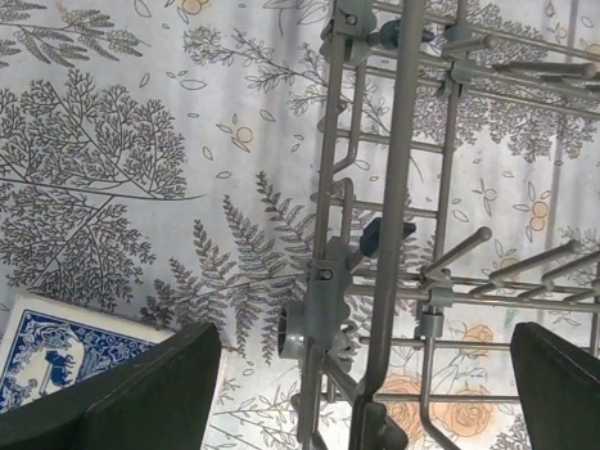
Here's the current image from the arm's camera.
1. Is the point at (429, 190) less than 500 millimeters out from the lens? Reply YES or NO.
YES
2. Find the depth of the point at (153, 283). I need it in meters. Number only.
0.26
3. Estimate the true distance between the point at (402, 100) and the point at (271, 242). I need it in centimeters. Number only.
17
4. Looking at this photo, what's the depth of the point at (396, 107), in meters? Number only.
0.11
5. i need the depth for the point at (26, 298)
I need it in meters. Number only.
0.24
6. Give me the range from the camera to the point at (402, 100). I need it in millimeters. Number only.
112
